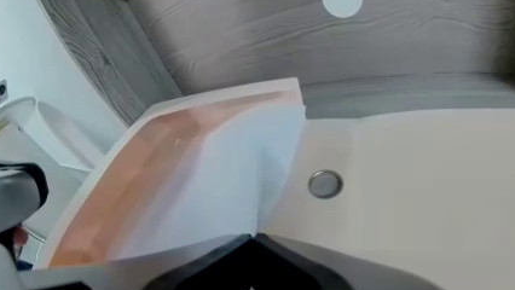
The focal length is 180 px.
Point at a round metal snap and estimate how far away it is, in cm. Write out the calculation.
Location: (324, 184)
Edge pixels: (309, 192), (340, 177)
Apparent size = sqrt((340 - 309)^2 + (192 - 177)^2) = 34 px
Real size ≈ 2.9 cm
Depth = focal length * real size / apparent size = 180 * 2.9 / 34 = 15.4 cm
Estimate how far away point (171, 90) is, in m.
0.321
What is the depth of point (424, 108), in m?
0.162
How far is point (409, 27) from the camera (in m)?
0.163
